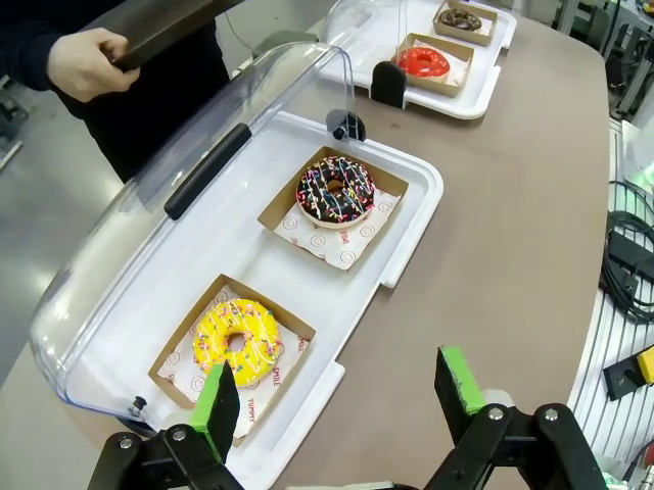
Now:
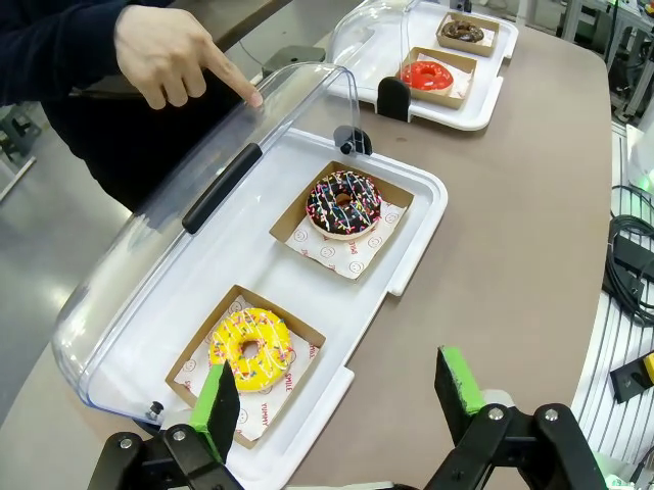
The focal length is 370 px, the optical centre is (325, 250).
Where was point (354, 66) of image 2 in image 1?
[348, 50]
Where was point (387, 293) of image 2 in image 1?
[380, 285]
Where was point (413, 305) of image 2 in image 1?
[406, 298]
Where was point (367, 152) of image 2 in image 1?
[360, 138]
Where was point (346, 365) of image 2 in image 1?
[337, 360]
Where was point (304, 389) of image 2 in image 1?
[292, 384]
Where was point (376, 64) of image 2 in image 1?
[371, 49]
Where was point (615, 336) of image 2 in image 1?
[608, 333]
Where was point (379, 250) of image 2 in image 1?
[372, 240]
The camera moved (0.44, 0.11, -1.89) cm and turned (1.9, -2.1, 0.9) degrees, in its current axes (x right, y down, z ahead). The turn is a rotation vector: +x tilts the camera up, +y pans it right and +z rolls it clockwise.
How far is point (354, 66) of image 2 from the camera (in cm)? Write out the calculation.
In image 1: (348, 50)
Lens distortion: too large to triangulate
Depth by eye ≈ 66.0 cm
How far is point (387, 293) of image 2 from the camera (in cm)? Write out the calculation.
In image 1: (380, 285)
Lens distortion: small
Without the rotation = (380, 285) rotated by (-1.9, 2.1, -0.9) degrees = (395, 297)
Shift in x = 395 - 387 = 8 px, too small to triangulate
Depth by eye ≈ 41.5 cm
